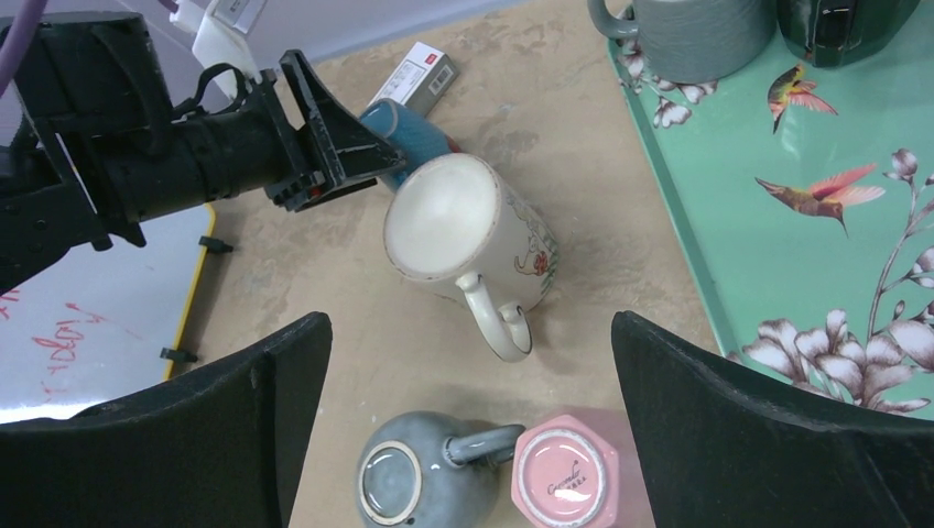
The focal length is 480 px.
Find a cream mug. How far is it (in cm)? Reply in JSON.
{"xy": [471, 246], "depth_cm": 31.9}
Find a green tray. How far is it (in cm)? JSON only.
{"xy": [799, 275], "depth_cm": 31.2}
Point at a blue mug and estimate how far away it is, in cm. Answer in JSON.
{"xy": [387, 118], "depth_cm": 41.7}
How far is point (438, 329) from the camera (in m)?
0.445
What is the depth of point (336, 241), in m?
0.557
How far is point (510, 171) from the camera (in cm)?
46.3
